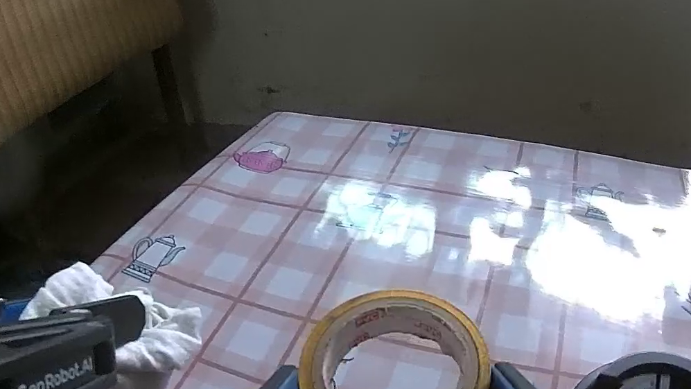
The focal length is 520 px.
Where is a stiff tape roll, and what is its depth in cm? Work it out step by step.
Pixel: (373, 315)
Opposite edges: (299, 376), (488, 386)
Apparent size = √((488 - 299)² + (386 - 376)²) = 189 px
Actual size ≈ 4.5 cm
Depth = focal length × actual size / apparent size = 520 × 4.5 / 189 = 12.4 cm
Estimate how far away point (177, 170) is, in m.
1.289
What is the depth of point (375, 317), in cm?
13.1
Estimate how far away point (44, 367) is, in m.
0.098
